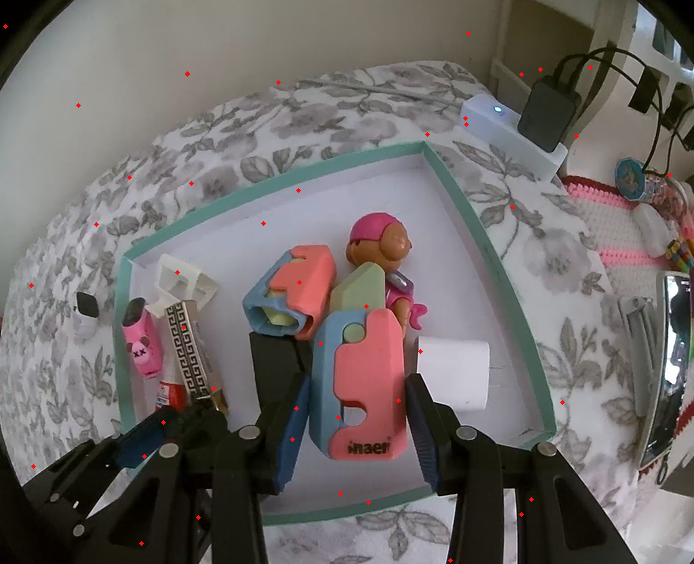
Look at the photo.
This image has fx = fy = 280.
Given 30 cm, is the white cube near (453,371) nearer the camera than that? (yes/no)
yes
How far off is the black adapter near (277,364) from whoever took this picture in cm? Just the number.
13.4
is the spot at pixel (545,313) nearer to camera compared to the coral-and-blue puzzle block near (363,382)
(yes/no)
no
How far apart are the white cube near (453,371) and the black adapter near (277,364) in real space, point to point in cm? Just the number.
9.2
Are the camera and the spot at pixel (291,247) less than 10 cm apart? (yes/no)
no
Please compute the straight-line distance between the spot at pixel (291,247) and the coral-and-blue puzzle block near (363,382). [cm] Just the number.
12.7
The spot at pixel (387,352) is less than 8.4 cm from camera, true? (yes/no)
no
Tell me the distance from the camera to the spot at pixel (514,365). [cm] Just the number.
15.1
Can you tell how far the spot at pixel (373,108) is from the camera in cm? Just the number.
26.7
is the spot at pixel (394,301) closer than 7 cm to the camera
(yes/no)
no
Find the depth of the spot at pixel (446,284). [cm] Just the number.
18.1
